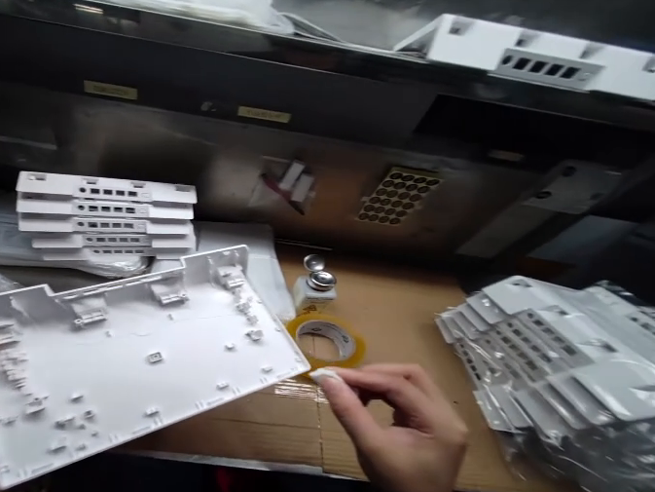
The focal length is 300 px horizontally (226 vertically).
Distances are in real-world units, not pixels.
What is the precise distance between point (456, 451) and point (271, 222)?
1.756 feet

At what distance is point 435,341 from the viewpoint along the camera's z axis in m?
0.548

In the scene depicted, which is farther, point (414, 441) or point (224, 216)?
point (224, 216)

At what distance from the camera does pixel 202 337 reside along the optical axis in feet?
0.752

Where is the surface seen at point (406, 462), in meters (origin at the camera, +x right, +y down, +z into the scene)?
(0.049, 0.173, 0.179)

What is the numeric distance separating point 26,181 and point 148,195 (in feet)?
0.492

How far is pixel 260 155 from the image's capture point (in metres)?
0.568

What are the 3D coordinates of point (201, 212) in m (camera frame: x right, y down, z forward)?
(-0.257, -0.093, 0.604)

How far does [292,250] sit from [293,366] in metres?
0.489

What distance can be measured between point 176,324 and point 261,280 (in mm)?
260

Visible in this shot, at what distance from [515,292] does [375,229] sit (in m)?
0.288

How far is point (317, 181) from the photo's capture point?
599mm

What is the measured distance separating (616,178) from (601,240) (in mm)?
362

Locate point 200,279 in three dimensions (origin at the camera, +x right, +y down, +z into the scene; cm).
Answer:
(-11.9, 4.0, 26.7)

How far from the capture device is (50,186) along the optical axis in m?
0.334

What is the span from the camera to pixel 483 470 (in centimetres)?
37.0

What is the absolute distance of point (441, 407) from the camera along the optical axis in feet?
0.669

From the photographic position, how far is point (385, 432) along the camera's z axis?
19.4 centimetres

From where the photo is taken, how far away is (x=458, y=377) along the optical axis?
1.643 feet
